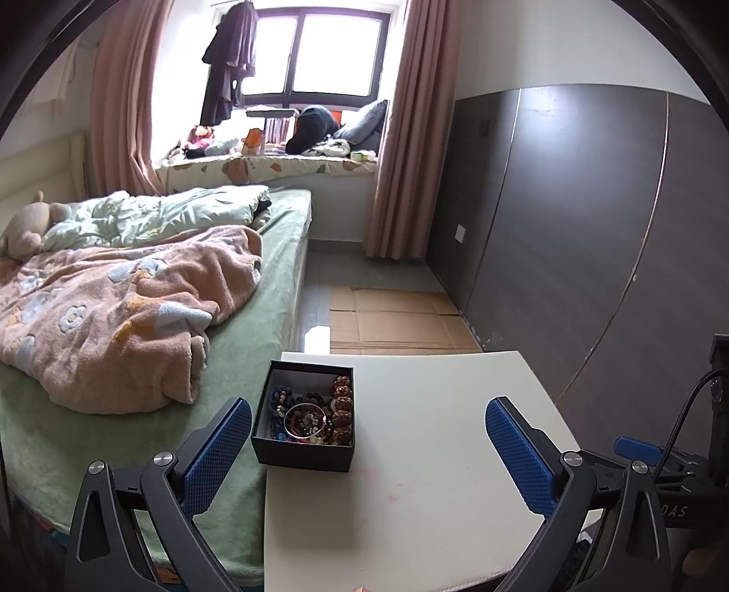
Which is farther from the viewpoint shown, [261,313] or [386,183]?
[386,183]

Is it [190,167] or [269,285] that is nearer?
[269,285]

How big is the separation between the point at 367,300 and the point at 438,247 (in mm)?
648

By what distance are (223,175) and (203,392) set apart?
166.4 cm

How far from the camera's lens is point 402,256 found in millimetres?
1938

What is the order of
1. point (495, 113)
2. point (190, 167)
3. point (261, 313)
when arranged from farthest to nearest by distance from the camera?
point (190, 167) → point (495, 113) → point (261, 313)

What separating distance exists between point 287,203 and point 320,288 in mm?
494

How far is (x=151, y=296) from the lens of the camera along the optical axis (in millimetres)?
377

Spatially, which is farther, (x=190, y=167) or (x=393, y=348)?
(x=190, y=167)

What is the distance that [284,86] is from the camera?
73.10 inches

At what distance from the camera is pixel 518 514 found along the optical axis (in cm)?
23.8

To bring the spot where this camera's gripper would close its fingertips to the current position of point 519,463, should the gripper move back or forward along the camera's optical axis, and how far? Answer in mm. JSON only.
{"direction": "back", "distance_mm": 55}

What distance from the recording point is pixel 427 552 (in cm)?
20.6

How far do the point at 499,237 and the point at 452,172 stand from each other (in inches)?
27.32

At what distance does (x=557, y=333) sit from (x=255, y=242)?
95.4cm

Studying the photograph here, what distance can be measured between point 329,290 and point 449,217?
0.841m

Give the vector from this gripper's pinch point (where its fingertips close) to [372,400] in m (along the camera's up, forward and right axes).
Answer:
(-0.082, 0.250, 0.008)

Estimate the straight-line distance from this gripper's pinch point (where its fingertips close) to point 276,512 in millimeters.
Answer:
215

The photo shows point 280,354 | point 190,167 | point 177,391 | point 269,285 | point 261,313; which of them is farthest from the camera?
point 190,167

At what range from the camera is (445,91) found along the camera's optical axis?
122.7 cm

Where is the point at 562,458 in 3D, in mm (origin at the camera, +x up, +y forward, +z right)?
(-43, 62, 60)

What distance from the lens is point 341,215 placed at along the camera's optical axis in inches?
69.64

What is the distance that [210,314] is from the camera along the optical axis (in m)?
0.416

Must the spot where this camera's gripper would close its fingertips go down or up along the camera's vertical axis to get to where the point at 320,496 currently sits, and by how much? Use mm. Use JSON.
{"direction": "down", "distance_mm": 157}

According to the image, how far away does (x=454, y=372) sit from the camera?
444mm

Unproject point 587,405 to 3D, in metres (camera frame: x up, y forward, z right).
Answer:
(-0.258, 0.598, 0.642)

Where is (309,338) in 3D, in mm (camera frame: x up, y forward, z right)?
(-90, 1161, -242)
